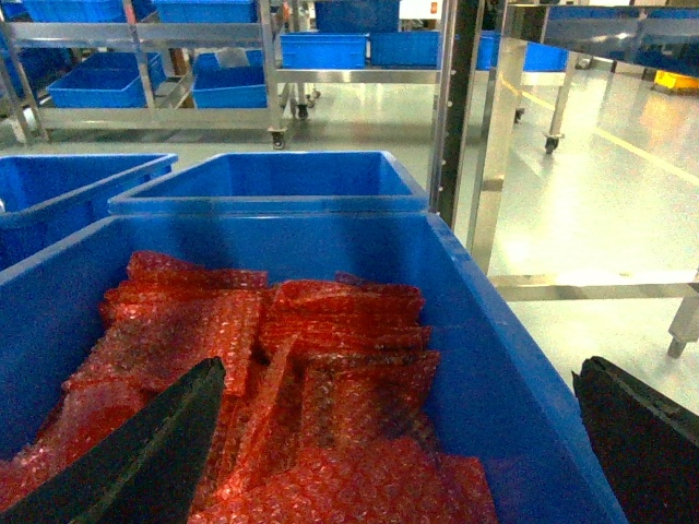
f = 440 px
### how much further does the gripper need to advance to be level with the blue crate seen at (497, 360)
Around 4.0 inches forward.

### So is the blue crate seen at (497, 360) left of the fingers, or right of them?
I'm going with right.

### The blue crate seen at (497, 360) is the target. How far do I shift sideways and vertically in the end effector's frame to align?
Go 2.5 inches right and 3.5 inches down.

